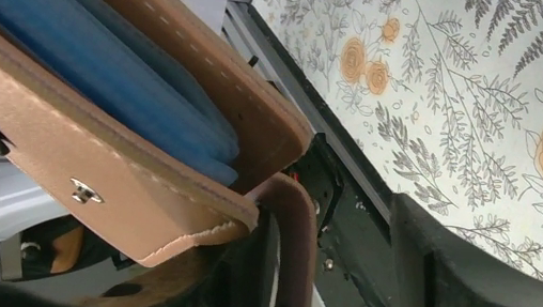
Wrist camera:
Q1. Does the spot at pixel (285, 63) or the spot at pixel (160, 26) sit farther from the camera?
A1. spot at pixel (285, 63)

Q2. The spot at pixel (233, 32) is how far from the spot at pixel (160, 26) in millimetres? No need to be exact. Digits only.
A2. 637

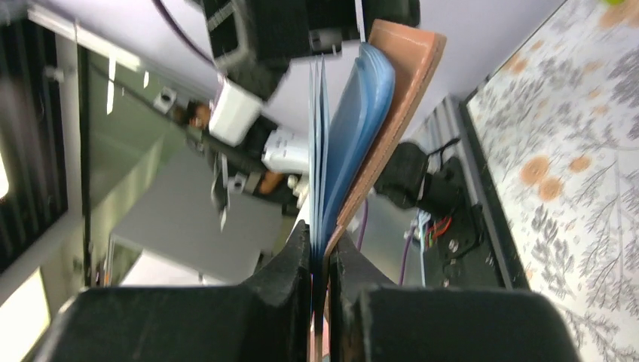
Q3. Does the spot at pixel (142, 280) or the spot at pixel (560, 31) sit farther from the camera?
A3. spot at pixel (142, 280)

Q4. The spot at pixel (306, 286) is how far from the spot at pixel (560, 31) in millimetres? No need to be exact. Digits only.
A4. 593

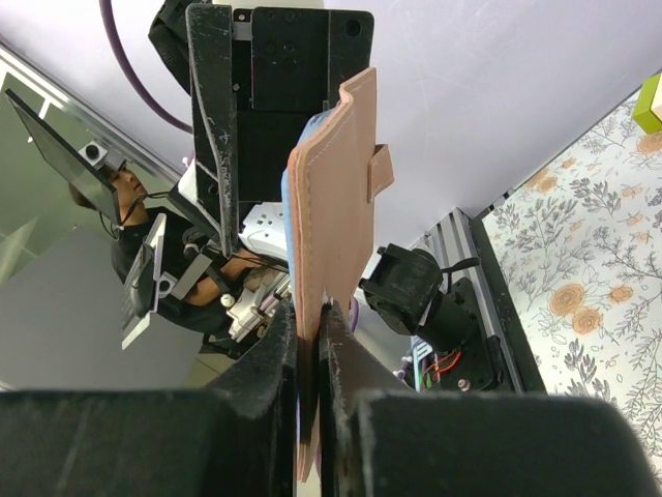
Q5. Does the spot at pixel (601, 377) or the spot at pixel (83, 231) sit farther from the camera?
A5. spot at pixel (83, 231)

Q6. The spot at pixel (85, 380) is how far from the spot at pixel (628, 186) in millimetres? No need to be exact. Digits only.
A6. 2173

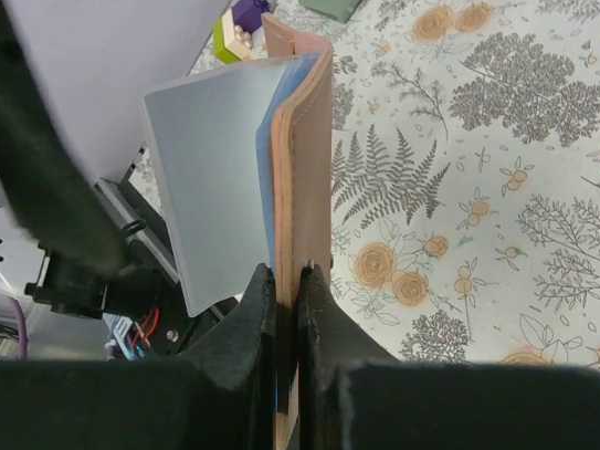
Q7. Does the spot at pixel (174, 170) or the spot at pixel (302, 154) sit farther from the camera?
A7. spot at pixel (174, 170)

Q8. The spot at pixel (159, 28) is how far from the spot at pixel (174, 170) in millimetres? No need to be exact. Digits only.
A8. 710

